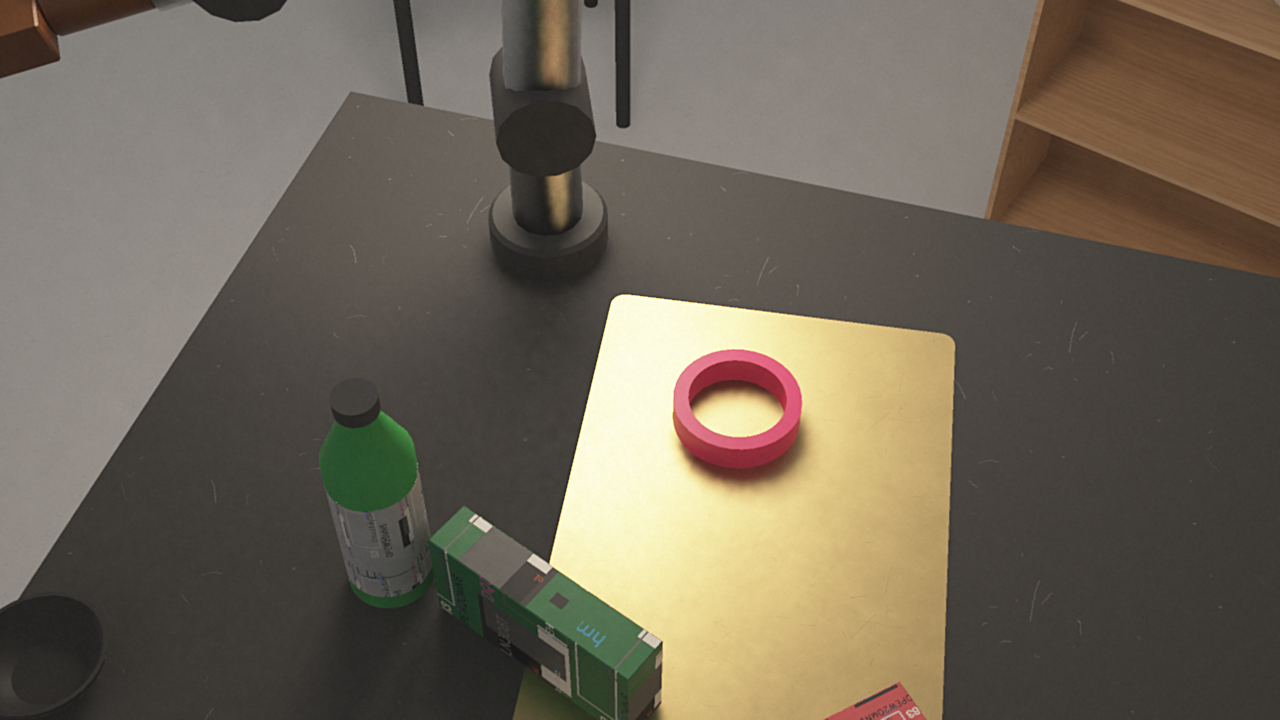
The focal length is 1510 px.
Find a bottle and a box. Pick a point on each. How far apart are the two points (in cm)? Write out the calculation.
Bottle: pixel (375, 498), depth ~ 96.3 cm
Box: pixel (546, 620), depth ~ 96.0 cm
Difference in the image plane ~ 13.4 cm
Depth difference = 96.3 - 96.0 = 0.3 cm
Distance = sqrt(difference in the image plane**2 + depth difference**2) = sqrt(13.4**2 + 0.3**2) = 13.4 cm
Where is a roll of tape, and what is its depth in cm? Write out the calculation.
Pixel: (735, 446)
Opposite edges: (672, 408), (801, 408)
Apparent size = 801 - 672 = 129 px
True size ~ 9.9 cm
Distance = focal length * true size / apparent size = 1510 * 9.9 / 129 = 115.9 cm
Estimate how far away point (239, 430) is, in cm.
116.5
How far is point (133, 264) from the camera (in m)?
2.598
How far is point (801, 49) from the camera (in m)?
2.993
